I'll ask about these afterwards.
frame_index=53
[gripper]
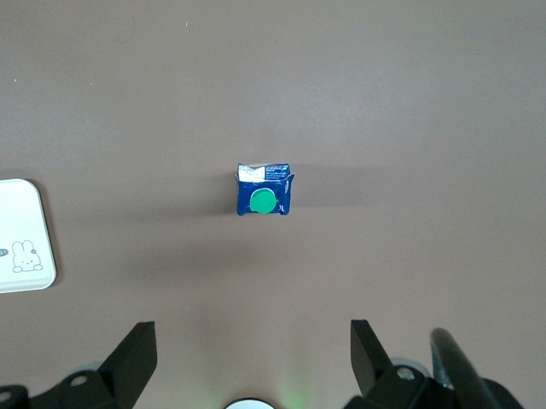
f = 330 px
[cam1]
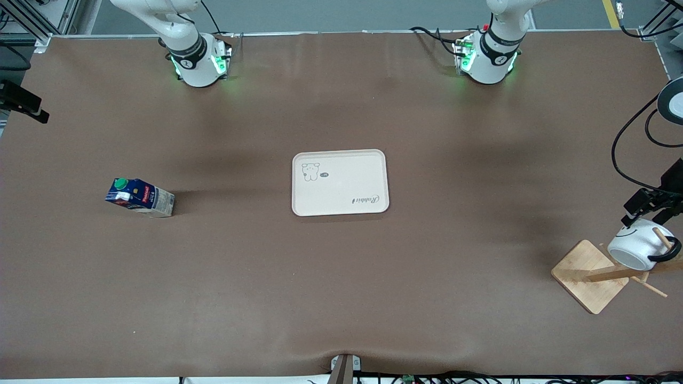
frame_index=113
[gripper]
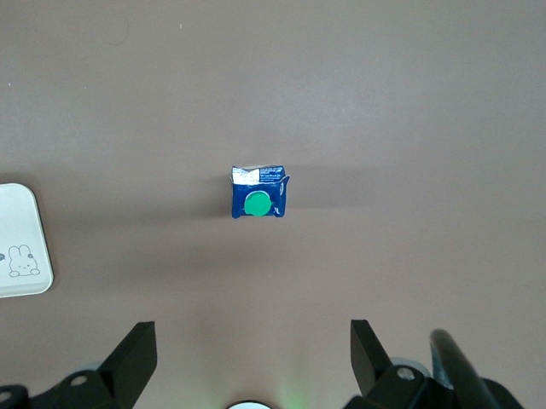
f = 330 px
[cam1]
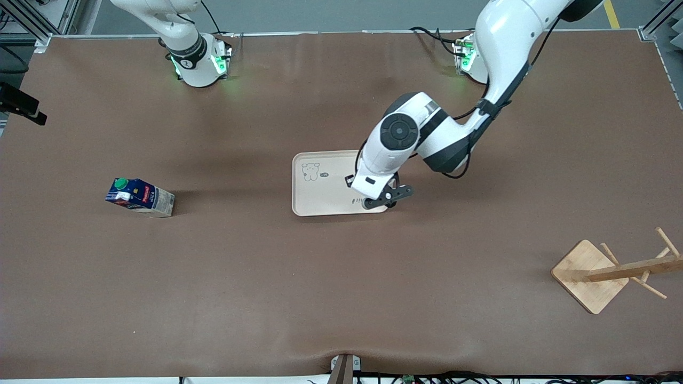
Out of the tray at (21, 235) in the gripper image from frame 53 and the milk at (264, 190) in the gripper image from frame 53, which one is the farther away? The tray
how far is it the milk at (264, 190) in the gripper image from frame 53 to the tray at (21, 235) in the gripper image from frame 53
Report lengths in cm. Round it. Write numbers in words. Fifty-three centimetres
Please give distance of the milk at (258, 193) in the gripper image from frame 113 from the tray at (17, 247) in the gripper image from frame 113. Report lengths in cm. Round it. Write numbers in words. Fifty-four centimetres
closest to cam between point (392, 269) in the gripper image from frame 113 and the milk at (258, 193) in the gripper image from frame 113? The milk at (258, 193) in the gripper image from frame 113
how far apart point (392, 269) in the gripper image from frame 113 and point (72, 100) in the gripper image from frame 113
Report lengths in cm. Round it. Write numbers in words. Sixty-eight centimetres
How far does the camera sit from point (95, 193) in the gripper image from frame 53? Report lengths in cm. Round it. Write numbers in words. Sixty-three centimetres
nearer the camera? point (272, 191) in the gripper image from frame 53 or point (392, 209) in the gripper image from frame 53 Point (272, 191) in the gripper image from frame 53
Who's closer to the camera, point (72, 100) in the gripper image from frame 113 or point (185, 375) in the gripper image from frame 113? Point (72, 100) in the gripper image from frame 113
